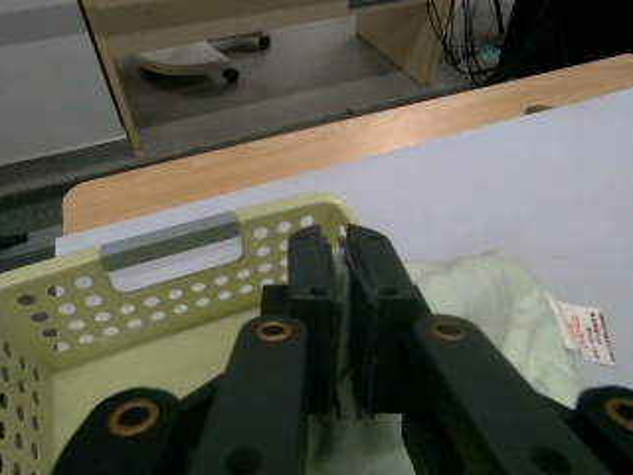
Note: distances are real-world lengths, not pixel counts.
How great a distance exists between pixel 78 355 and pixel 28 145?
1247mm

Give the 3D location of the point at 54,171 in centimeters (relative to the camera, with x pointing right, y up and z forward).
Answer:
(-83.3, 21.1, 130.8)

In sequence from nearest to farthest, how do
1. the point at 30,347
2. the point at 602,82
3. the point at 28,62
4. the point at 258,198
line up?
1. the point at 30,347
2. the point at 258,198
3. the point at 602,82
4. the point at 28,62

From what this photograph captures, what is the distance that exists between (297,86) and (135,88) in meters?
0.650

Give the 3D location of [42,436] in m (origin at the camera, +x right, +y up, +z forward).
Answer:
(-0.152, -0.110, 0.227)

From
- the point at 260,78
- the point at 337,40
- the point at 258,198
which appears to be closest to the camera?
the point at 258,198

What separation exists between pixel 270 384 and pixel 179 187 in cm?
39.4

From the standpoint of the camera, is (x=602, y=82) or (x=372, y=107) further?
(x=372, y=107)

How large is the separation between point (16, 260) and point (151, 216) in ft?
3.304

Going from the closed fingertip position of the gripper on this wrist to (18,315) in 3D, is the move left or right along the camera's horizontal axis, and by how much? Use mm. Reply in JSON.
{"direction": "left", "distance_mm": 168}

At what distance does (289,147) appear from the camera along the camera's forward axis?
1.549 ft

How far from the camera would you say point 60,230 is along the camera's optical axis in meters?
1.178

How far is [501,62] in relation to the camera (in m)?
1.508

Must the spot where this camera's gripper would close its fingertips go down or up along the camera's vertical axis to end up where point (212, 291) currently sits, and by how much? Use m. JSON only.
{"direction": "down", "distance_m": 0.028}

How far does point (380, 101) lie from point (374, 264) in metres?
1.650

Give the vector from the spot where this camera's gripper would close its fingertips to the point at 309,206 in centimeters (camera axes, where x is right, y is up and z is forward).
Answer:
(-0.8, 2.6, 15.2)

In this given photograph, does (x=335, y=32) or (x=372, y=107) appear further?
(x=335, y=32)

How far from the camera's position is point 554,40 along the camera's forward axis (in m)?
1.373

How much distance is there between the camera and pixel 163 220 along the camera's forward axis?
0.362m

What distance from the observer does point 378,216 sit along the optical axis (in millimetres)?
376

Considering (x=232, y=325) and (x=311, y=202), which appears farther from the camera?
(x=232, y=325)

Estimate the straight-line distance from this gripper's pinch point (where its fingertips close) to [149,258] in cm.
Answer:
16.2

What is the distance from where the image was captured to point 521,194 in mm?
400

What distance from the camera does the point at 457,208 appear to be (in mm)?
386

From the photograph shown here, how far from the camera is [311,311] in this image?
79mm

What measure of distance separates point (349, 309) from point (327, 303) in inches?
0.64

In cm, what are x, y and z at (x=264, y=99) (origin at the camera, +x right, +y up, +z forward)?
(-20.3, 52.5, 163.0)
